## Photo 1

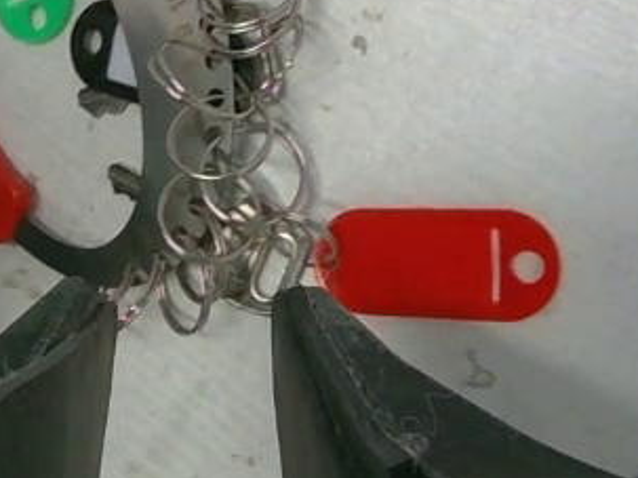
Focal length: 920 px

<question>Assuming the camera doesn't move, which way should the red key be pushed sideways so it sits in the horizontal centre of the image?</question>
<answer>Left</answer>
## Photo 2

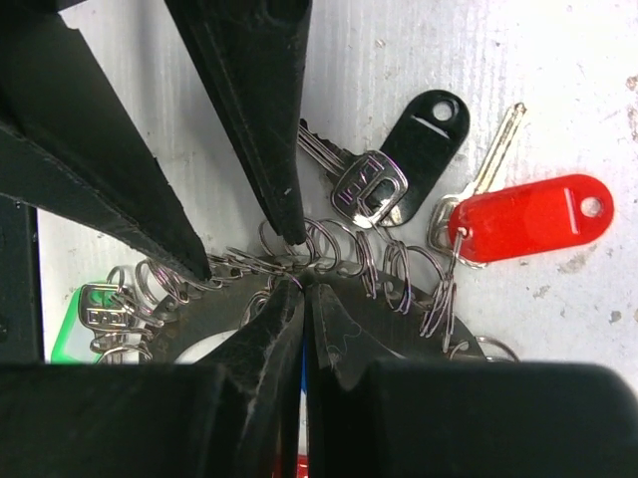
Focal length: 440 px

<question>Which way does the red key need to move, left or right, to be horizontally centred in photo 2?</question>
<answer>Left</answer>
